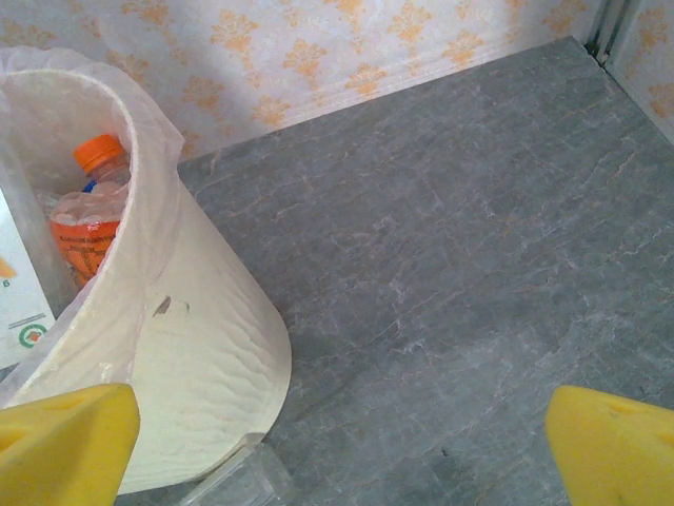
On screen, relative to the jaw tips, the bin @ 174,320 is higher.
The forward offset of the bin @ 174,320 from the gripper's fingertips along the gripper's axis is 113 millimeters.
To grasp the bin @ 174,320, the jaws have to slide left.
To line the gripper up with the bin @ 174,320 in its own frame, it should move 90 millimeters left and 59 millimeters down.
